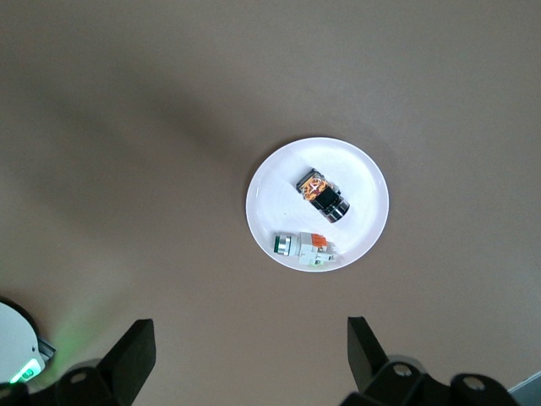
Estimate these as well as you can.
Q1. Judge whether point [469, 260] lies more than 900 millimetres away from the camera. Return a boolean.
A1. False

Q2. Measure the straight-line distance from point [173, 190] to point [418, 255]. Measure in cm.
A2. 35.1 centimetres.

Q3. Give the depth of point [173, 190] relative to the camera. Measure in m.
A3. 0.442 metres.

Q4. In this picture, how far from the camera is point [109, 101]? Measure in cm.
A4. 40.7 centimetres.

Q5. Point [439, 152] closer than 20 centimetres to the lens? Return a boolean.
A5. False

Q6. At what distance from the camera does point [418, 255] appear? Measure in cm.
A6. 45.8 centimetres.

